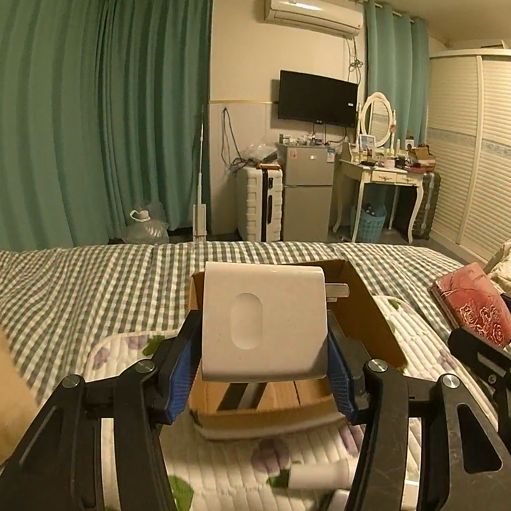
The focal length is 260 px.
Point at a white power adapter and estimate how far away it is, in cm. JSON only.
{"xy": [264, 327], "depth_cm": 9.4}
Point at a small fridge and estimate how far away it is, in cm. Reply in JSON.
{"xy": [306, 165], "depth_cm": 184.0}
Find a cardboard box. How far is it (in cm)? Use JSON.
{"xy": [294, 410], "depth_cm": 19.6}
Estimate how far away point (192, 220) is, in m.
2.241
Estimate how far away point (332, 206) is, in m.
2.308
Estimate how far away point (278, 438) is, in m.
0.253
